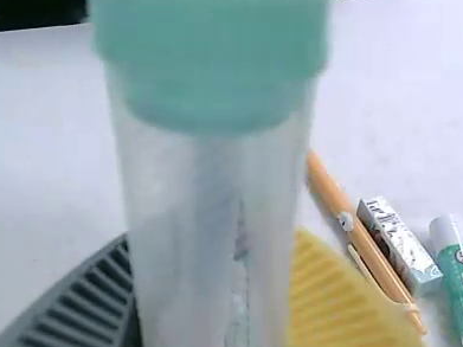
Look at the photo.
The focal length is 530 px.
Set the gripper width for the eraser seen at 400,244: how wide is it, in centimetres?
1.9 centimeters
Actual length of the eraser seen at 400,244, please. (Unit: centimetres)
5.9 centimeters
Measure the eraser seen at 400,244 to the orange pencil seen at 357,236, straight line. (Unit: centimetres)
2.3 centimeters
